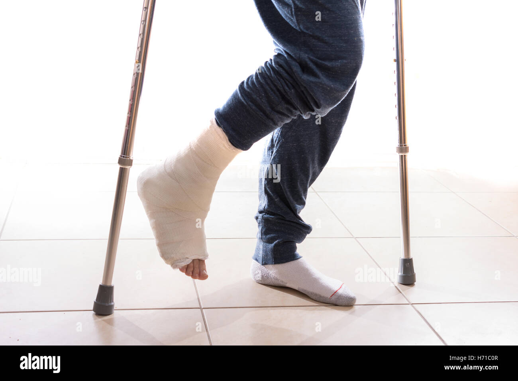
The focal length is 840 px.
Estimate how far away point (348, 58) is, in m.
1.443
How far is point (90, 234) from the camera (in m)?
2.152
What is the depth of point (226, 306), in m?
1.778
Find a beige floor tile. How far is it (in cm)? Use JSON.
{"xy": [319, 325], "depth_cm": 170.5}
